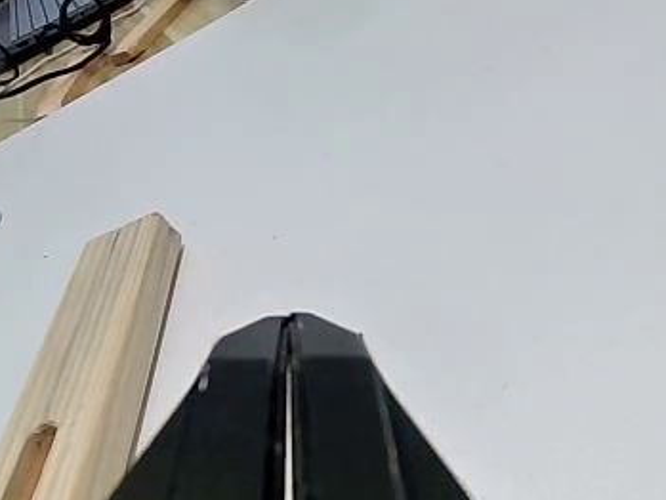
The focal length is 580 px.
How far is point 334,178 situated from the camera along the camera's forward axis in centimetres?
24.3

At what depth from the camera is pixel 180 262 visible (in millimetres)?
235

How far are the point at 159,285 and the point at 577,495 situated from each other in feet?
0.50

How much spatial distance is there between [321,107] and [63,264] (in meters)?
0.14

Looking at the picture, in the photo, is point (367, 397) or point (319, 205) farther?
point (319, 205)

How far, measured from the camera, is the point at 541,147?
0.705ft

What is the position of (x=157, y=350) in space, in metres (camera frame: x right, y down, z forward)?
(-0.063, 0.036, 0.200)

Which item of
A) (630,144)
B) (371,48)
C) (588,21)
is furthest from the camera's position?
(371,48)

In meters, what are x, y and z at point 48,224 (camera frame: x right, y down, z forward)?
(-0.151, -0.014, 0.298)

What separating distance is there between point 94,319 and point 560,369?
0.14 m

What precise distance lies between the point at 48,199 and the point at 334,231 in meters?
0.19

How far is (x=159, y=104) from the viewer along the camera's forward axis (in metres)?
0.36

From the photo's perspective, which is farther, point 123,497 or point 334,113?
point 334,113

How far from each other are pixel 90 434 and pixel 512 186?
15.6 centimetres

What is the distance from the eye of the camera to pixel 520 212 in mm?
194

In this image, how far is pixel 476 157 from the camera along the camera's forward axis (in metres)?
0.22

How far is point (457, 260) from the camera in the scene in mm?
187

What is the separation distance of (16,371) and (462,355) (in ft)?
0.56

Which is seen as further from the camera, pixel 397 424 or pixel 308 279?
pixel 308 279

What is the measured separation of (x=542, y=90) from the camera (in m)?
0.24

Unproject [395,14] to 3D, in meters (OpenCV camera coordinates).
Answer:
(0.035, -0.132, 0.343)

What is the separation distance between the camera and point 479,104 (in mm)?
248

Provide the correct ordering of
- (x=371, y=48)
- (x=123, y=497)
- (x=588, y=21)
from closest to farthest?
1. (x=123, y=497)
2. (x=588, y=21)
3. (x=371, y=48)
